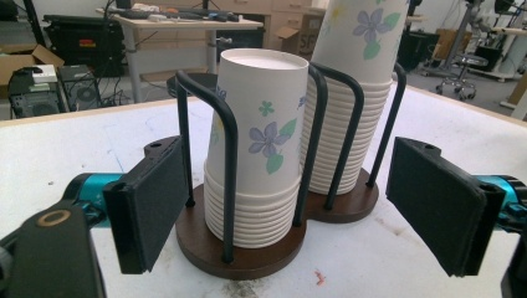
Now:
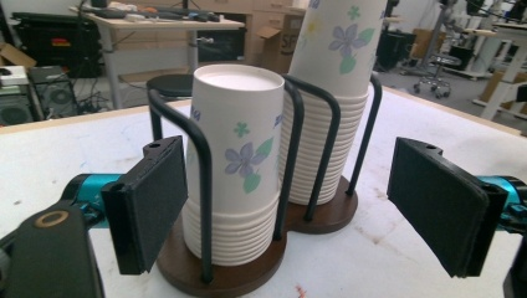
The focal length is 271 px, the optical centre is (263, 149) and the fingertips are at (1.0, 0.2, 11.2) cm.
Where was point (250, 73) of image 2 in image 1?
[274, 57]
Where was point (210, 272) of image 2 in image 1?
[231, 253]
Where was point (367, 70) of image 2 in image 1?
[391, 56]
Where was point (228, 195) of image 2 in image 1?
[251, 175]
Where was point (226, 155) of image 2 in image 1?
[251, 134]
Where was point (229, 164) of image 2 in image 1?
[253, 143]
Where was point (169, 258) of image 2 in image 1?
[191, 239]
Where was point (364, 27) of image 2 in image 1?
[390, 12]
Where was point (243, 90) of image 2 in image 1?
[269, 69]
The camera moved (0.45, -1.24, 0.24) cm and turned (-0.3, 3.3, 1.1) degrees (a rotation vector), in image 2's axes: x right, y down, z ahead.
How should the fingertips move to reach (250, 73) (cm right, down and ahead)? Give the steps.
In image 1: (274, 57)
Lens distortion: small
Corrected for the turn = (274, 57) rotated by (0.3, -3.3, -1.1) degrees = (257, 55)
Disparity in y = 55 - 73 = -18 px
Pixels from centre = 55 - 149 = -94 px
Depth = (focal length * move down - pixels from centre * move ahead) / disparity = (271 * (-1.24) - (-94) * 0.24) / (-18) = (-336.04 - (-22.56)) / (-18) = -313.48 / (-18) = 17.4 cm
Right of the camera = (x - centre x) * depth / focal length = (250 - 263) * 17.4 / 271 = -0.8 cm
Down from the camera = (y - centre y) * depth / focal length = (73 - 149) * 17.4 / 271 = -4.9 cm
From the fingertips = (right, down, depth) - fingertips = (-0.8, -4.9, 17.4) - (1.0, 0.2, 11.2) = (-1.8, -5.1, 6.2) cm
Between the fingers? no
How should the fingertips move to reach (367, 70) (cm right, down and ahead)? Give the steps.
In image 1: (391, 56)
Lens distortion: small
Corrected for the turn = (391, 56) rotated by (0.3, -3.3, -1.1) degrees = (371, 54)
Disparity in y = 54 - 70 = -16 px
Pixels from centre = 54 - 149 = -95 px
Depth = (focal length * move down - pixels from centre * move ahead) / disparity = (271 * (-1.24) - (-95) * 0.24) / (-16) = (-336.04 - (-22.8)) / (-16) = -313.24 / (-16) = 19.6 cm
Right of the camera = (x - centre x) * depth / focal length = (367 - 263) * 19.6 / 271 = 7.5 cm
Down from the camera = (y - centre y) * depth / focal length = (70 - 149) * 19.6 / 271 = -5.7 cm
From the fingertips = (right, down, depth) - fingertips = (7.5, -5.7, 19.6) - (1.0, 0.2, 11.2) = (6.5, -5.9, 8.4) cm
Between the fingers? no
